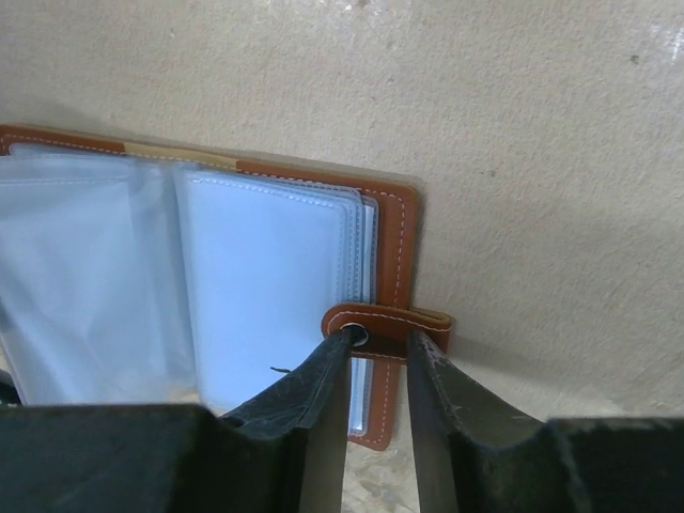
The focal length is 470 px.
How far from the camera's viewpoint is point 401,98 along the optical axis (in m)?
0.127

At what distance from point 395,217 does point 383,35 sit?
0.163ft

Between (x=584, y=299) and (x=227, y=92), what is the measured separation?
0.406 ft

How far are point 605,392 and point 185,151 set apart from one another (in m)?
0.157

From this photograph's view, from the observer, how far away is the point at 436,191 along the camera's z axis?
0.133 metres

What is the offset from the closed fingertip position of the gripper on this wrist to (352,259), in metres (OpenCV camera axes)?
(-0.009, -0.027, 0.000)

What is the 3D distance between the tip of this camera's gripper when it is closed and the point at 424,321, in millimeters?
16

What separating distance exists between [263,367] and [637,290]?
0.127 meters

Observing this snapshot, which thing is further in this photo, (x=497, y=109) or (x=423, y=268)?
(x=423, y=268)

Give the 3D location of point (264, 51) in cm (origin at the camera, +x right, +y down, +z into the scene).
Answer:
(-2.2, -5.9, 13.6)

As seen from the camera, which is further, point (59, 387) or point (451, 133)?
point (59, 387)

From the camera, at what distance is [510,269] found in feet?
0.438

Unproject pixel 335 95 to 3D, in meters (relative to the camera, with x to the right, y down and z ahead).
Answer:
(-0.002, -0.046, 0.134)

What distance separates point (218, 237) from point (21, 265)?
6.2 cm

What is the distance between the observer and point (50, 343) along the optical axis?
0.545ft

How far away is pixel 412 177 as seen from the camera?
0.441 feet

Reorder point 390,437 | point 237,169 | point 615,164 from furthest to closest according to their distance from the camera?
point 390,437 > point 237,169 > point 615,164

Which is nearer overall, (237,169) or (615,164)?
(615,164)

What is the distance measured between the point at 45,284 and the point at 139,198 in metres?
0.042

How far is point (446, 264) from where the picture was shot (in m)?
0.141

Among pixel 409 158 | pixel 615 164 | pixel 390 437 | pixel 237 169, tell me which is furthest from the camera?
pixel 390 437

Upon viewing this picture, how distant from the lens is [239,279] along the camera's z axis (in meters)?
0.164

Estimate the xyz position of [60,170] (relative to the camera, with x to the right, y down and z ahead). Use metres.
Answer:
(-0.093, -0.029, 0.163)

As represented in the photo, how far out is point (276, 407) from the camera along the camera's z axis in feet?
0.272

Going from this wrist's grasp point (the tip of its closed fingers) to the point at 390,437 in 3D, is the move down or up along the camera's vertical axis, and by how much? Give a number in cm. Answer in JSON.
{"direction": "down", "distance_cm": 4.1}

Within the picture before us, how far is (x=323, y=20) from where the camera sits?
0.415 feet

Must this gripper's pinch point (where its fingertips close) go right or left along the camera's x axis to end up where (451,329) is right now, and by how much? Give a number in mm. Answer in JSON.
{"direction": "right", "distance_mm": 24}
